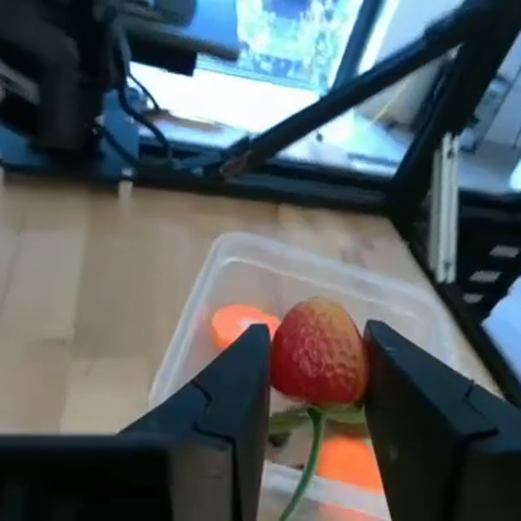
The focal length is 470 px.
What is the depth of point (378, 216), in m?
0.545
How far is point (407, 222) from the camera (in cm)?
54.2
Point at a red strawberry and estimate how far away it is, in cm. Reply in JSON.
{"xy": [319, 368], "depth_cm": 9.4}
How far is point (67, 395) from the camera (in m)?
0.270
